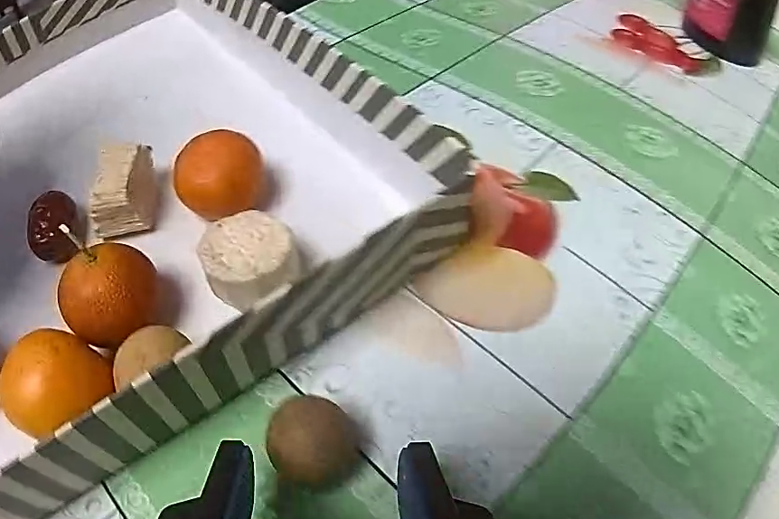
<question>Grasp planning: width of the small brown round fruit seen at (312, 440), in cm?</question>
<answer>~2.2 cm</answer>
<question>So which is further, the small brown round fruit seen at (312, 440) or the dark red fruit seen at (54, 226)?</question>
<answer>the dark red fruit</answer>
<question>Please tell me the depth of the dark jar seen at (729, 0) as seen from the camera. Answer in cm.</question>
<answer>~20.7 cm</answer>
